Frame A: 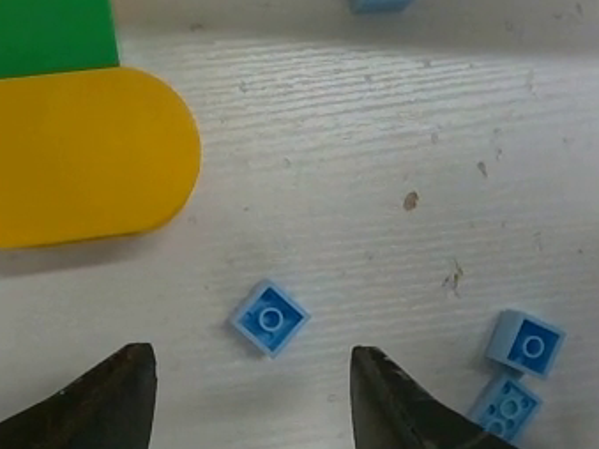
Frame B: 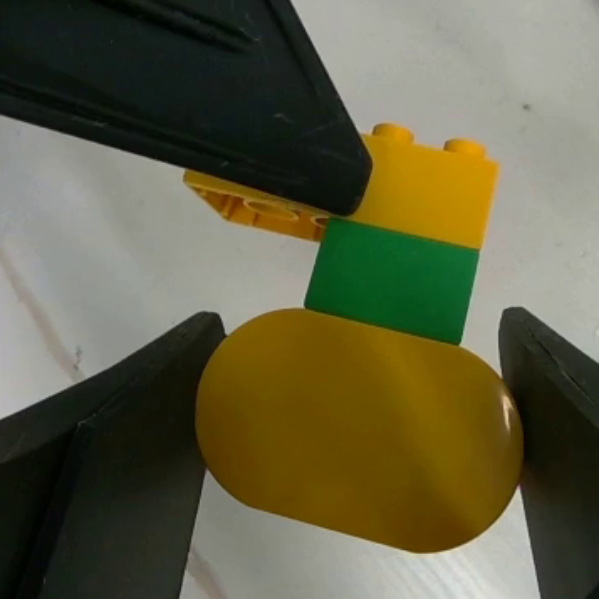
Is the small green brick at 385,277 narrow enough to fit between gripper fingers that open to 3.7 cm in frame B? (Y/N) Y
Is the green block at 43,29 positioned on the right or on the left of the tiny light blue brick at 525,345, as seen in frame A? left
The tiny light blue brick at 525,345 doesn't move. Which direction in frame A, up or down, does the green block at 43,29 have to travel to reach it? down
